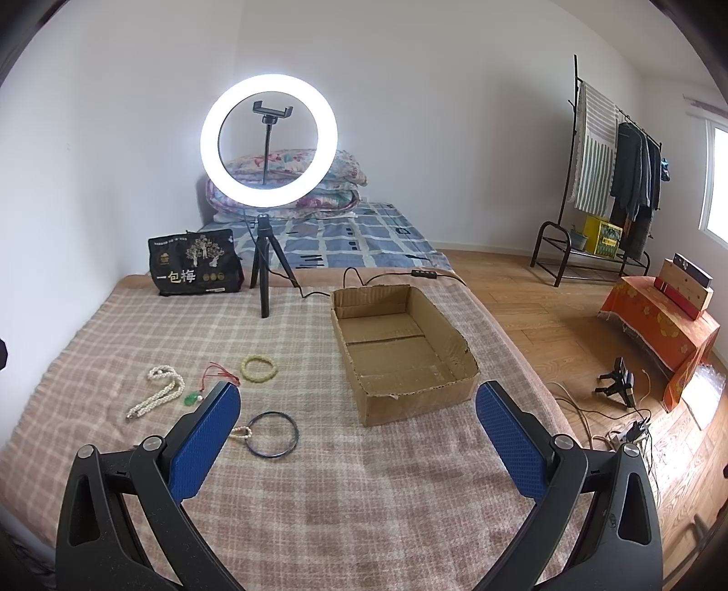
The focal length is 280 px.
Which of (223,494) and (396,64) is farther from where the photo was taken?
(396,64)

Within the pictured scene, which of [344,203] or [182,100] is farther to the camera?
[344,203]

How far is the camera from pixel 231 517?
0.686 ft

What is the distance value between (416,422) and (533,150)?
82.81 inches

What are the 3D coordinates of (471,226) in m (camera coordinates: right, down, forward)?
(0.809, -0.537, 1.831)

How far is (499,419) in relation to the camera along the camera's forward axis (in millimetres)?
84

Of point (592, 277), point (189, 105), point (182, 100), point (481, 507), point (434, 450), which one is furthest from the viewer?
point (592, 277)

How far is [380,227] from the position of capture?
119.7 cm

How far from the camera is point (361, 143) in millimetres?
1498

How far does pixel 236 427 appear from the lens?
0.31 metres

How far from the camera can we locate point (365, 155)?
5.054 ft

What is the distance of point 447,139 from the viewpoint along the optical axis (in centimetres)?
150.1

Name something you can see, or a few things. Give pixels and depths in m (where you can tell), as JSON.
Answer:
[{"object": "dark ring", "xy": [272, 434]}, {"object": "empty cardboard box", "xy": [401, 346], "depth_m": 0.472}]

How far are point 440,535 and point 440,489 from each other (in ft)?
0.19

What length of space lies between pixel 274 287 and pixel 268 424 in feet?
1.23

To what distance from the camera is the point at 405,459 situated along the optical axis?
29.3cm

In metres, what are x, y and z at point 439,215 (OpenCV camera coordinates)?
(0.549, -0.583, 1.776)

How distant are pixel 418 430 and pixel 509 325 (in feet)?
3.29
